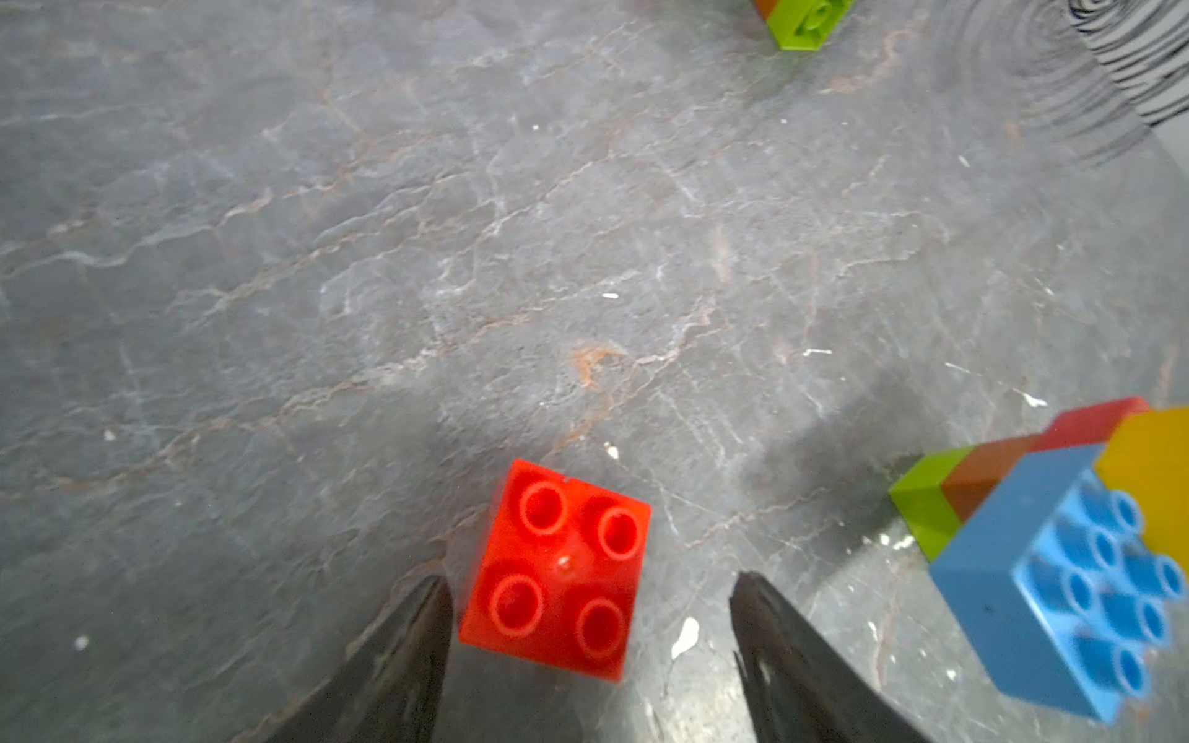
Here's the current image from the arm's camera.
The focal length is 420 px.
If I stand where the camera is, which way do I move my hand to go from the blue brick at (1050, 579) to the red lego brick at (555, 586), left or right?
Left.
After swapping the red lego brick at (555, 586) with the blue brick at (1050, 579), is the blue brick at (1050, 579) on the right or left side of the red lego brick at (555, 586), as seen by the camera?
Left.
